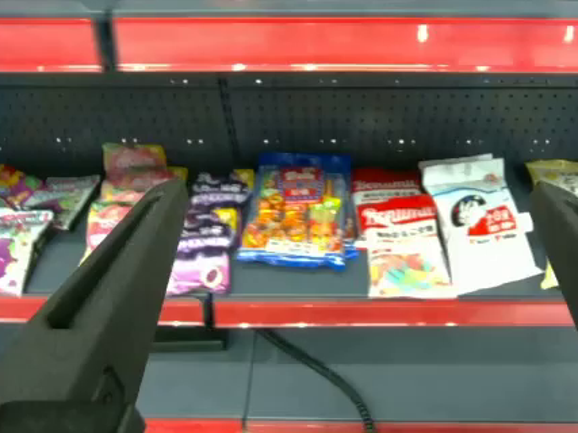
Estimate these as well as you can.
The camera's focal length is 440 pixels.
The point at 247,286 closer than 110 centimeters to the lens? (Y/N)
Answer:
Y
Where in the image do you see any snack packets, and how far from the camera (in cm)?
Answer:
301,214, 69.9 centimeters
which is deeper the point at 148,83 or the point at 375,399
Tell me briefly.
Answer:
The more distant is the point at 375,399.
